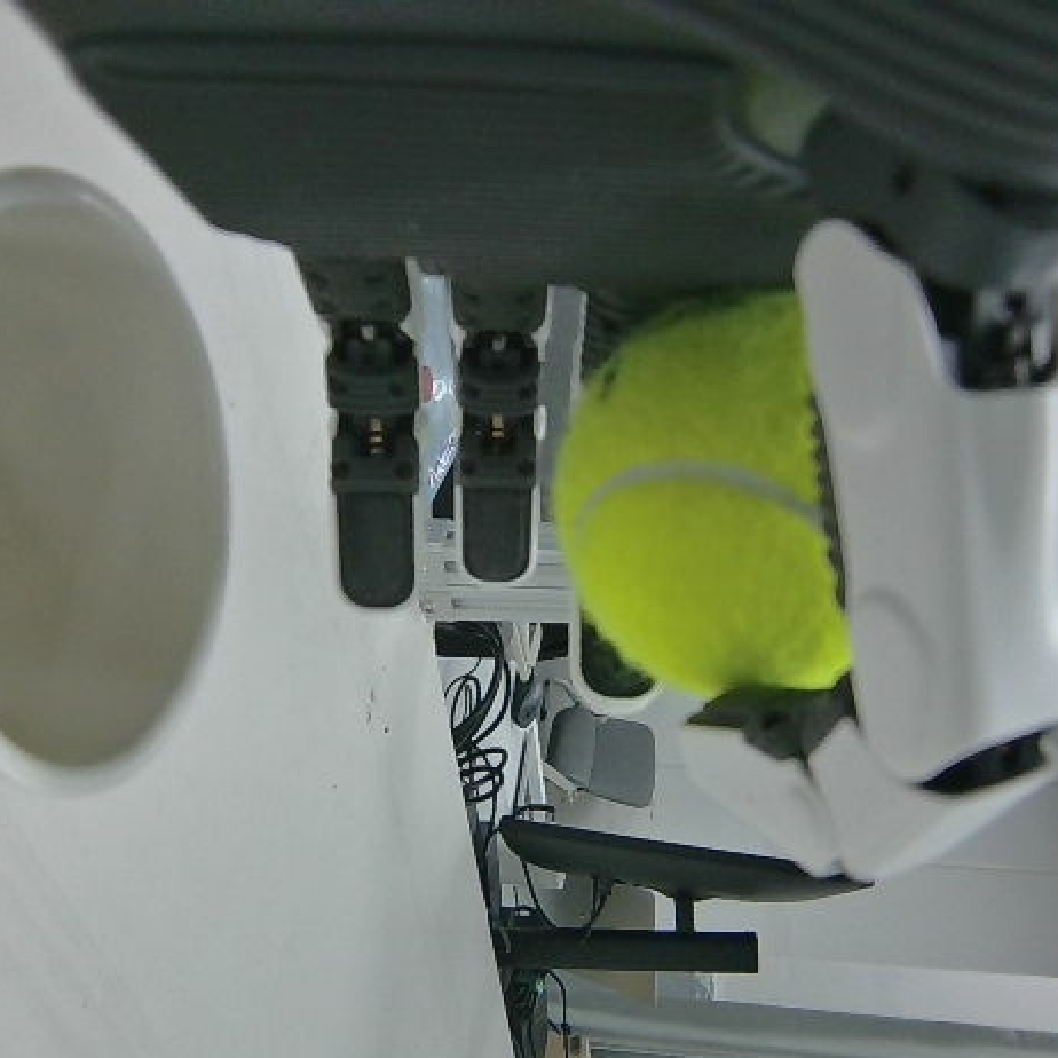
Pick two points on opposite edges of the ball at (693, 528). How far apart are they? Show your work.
Physical size ≈ 4.5 cm
Edge pixels: (663, 311), (718, 699)
Apparent size = sqrt((718 - 663)^2 + (699 - 311)^2) = 392 px
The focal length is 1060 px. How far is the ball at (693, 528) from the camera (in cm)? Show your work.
Depth = focal length * physical size / apparent size = 1060 * 4.5 / 392 = 12.2 cm
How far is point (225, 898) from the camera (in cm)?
42.2
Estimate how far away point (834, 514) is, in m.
0.086
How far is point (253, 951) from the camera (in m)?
0.451
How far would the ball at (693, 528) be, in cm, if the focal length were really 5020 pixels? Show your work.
Depth = focal length * physical size / apparent size = 5020 * 4.5 / 392 = 57.6 cm
